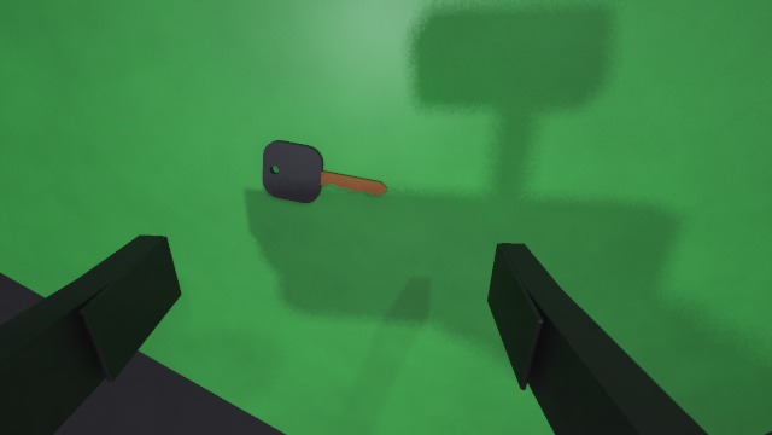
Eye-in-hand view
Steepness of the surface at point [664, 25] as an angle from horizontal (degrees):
0°
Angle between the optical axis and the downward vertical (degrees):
26°
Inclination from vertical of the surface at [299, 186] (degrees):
90°
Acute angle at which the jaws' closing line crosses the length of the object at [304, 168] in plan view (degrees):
8°
